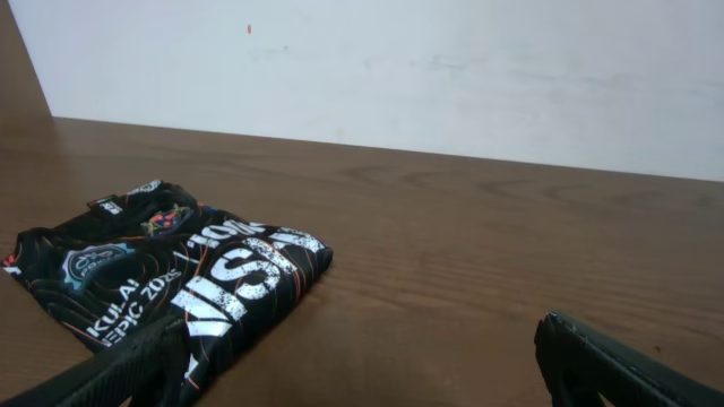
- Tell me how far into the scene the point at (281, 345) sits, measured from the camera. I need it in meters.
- 0.280 meters
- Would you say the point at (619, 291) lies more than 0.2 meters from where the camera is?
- Yes
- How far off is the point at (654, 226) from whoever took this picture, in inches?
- 18.7 inches
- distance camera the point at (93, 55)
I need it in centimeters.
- 57.2 centimeters
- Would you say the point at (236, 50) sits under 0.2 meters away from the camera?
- No
